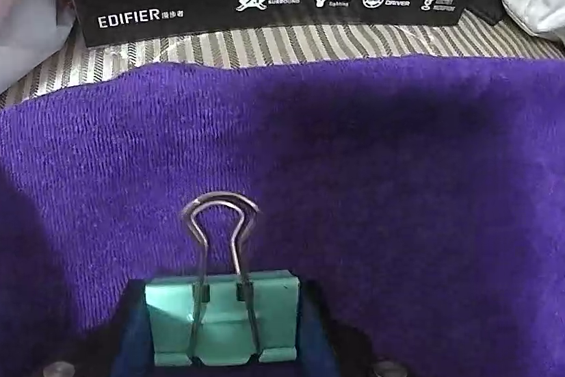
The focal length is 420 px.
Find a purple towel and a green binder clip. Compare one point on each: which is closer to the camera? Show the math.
Purple towel: at (414, 183), depth ≈ 14.7 cm
Green binder clip: at (243, 316), depth ≈ 10.9 cm
Compare the depths: 10.9 < 14.7
Closer: green binder clip
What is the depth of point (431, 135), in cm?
15.1
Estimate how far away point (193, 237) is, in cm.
13.5
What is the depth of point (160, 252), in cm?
13.2
